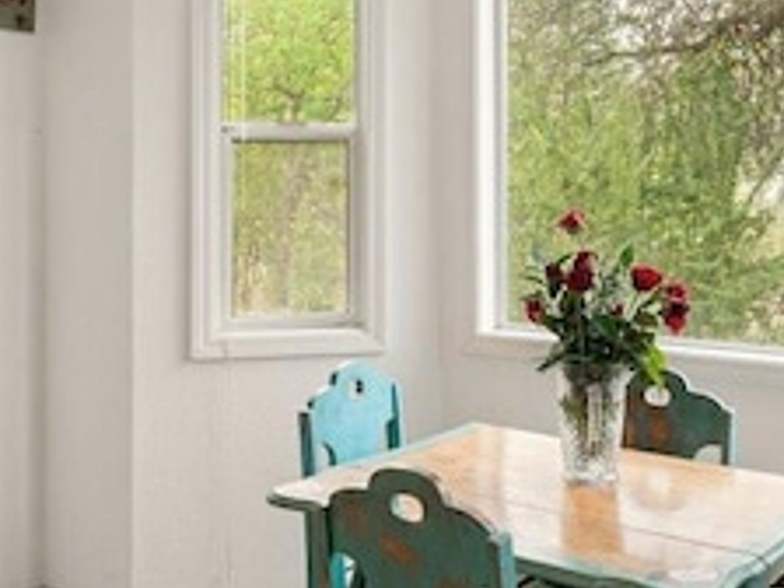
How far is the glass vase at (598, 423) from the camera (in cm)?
227.7
